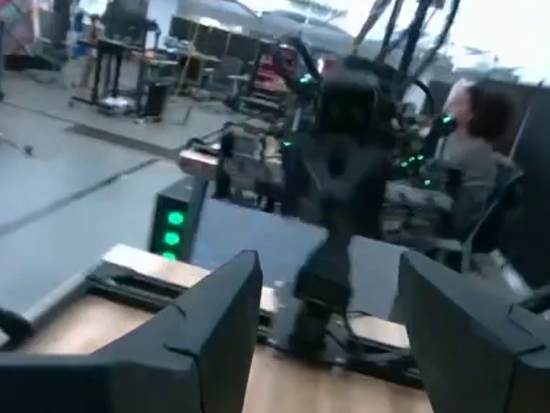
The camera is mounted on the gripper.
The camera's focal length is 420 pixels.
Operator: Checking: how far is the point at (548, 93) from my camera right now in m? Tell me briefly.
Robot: 3.64m or so.
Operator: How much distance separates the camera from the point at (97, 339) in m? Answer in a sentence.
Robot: The depth is 0.61m.
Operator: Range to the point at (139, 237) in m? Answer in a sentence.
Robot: The camera is 2.89m from the point at (139, 237).
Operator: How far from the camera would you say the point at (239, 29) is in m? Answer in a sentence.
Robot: It's about 5.22m away.
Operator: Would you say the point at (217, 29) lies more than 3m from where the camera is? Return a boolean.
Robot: True
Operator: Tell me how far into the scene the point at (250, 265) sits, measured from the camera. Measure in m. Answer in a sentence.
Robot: It's 0.09m away.
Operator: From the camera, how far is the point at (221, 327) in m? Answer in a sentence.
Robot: The depth is 0.07m.
